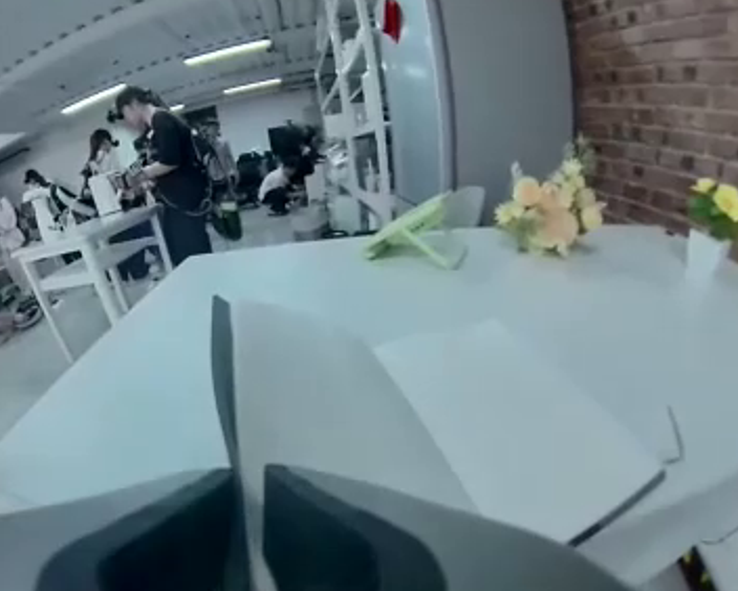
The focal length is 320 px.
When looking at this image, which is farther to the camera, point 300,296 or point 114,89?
point 114,89

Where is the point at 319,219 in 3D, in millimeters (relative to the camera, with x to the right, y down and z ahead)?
(-406, -672, 2741)

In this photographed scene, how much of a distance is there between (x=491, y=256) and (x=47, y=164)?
6573 millimetres

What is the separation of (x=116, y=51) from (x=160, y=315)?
473.5 cm

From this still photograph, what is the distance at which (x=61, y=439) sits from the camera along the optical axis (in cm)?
17.7

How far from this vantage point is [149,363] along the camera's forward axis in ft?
0.96

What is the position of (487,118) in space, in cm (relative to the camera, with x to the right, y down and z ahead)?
(41.2, -56.2, 100.7)

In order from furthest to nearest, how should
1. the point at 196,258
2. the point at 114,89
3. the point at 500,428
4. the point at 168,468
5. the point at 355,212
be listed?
the point at 114,89
the point at 355,212
the point at 196,258
the point at 500,428
the point at 168,468

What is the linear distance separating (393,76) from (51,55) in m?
4.08

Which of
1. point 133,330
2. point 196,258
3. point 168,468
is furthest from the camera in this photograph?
point 196,258

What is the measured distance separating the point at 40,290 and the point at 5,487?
180.8 cm

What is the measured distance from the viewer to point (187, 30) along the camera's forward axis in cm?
295.8

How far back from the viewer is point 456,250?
1.893ft

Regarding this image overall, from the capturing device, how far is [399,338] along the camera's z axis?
1.120 feet

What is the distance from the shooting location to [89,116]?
338.9 cm

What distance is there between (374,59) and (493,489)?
163.0cm

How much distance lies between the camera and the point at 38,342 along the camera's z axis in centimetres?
165.6

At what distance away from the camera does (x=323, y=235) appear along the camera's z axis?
277.0 centimetres

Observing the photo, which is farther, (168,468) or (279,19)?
(279,19)

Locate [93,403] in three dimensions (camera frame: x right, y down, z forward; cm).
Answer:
(-26.5, 11.1, 22.3)

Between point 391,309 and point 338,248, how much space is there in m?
0.26

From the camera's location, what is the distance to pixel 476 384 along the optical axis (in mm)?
273

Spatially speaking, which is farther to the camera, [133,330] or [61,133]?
[61,133]
